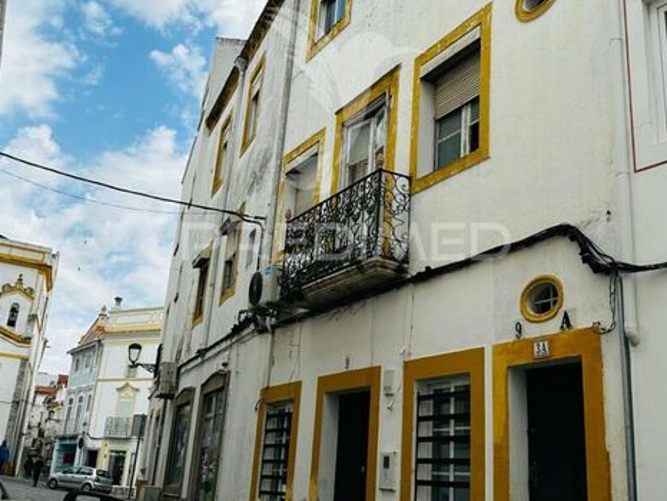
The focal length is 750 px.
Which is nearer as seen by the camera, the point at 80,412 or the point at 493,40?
the point at 493,40

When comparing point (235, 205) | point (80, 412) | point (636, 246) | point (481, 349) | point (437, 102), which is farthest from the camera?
point (80, 412)

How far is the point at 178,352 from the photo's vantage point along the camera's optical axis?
19.8m

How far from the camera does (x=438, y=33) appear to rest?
9.61 m

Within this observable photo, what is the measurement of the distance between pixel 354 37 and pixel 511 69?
438 cm

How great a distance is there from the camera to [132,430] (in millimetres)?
45840

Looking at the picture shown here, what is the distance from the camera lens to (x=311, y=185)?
12.9 meters

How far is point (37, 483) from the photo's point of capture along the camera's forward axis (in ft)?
114

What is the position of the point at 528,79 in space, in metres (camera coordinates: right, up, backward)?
(2.07, 1.81, -7.77)

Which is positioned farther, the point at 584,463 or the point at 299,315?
the point at 299,315

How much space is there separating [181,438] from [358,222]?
32.3 ft

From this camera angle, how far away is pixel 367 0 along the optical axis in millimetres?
11722

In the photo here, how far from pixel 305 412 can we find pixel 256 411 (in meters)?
1.78

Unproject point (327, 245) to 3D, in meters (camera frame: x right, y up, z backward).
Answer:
(-0.08, 0.08, -10.21)

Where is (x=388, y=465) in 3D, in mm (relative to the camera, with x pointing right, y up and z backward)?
(613, -2356, -8466)

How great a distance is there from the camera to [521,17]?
26.5 ft

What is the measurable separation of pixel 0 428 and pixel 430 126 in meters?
39.1

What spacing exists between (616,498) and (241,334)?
345 inches

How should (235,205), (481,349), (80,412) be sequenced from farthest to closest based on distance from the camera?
1. (80,412)
2. (235,205)
3. (481,349)

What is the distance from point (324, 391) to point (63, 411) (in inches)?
2084

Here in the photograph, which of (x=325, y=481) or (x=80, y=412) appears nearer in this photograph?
(x=325, y=481)

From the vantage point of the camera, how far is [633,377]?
5.98 metres

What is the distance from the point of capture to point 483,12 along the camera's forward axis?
8.77 meters
